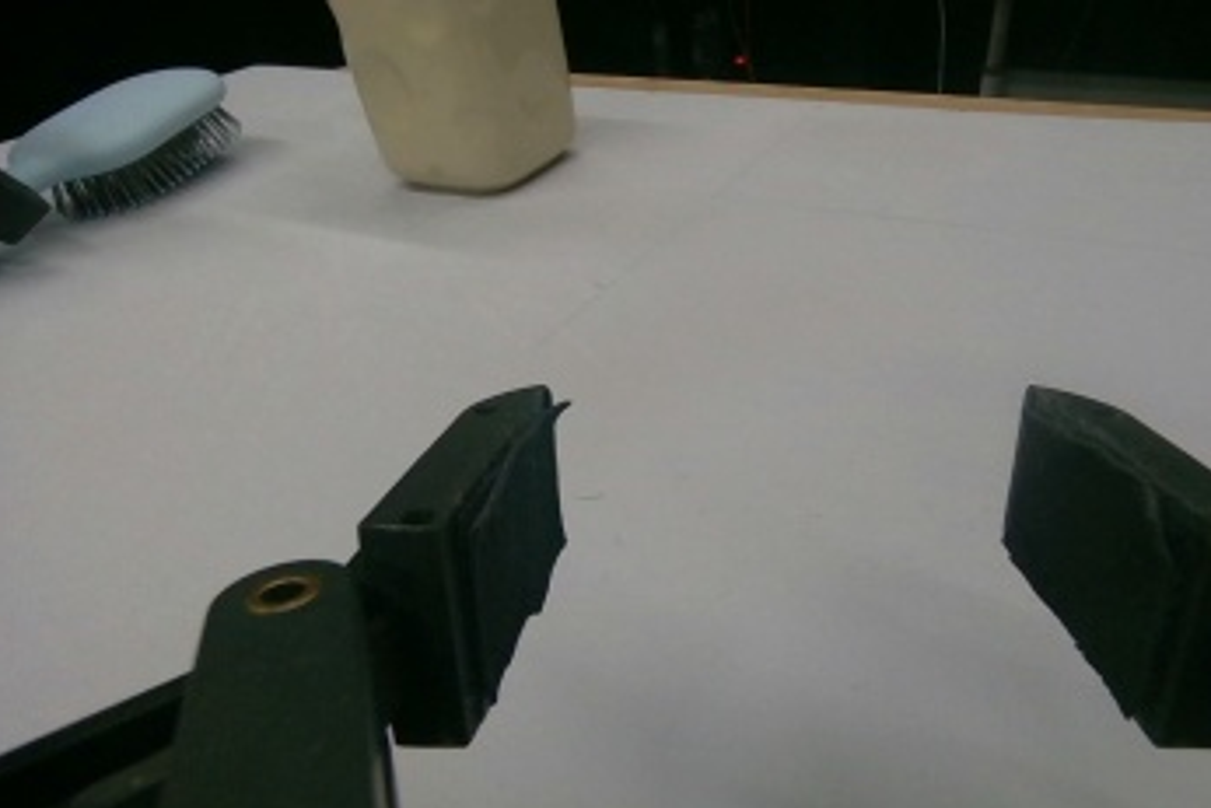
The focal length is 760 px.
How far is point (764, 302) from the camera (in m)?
0.266
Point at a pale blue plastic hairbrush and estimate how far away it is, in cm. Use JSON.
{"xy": [113, 152], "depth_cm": 38.3}
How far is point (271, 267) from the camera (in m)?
0.320
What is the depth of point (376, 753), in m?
0.051
